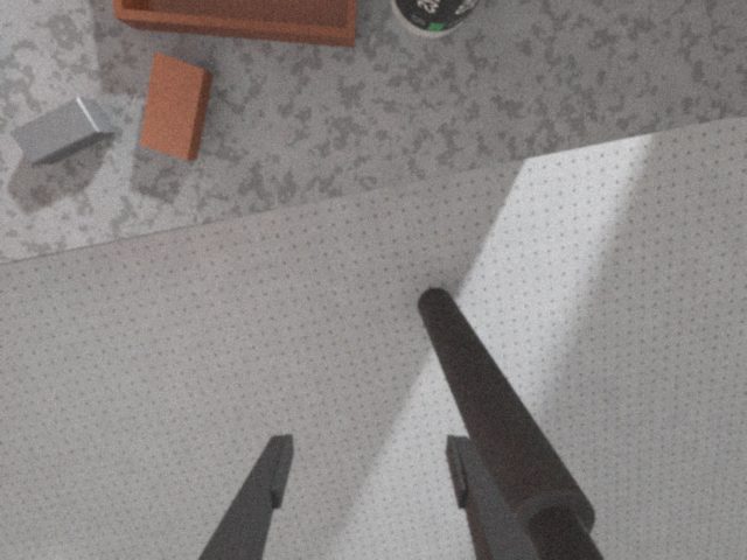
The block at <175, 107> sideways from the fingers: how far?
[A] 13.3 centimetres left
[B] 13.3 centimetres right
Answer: A
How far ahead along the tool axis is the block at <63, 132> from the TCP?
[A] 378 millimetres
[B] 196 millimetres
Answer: B
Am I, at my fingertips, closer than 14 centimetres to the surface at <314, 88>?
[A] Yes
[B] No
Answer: B
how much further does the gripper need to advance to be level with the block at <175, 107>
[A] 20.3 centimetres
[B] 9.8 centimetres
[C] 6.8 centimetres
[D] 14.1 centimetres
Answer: A
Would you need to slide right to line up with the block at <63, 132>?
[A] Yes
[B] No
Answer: B
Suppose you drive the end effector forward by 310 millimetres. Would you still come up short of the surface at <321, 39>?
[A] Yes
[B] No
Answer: B
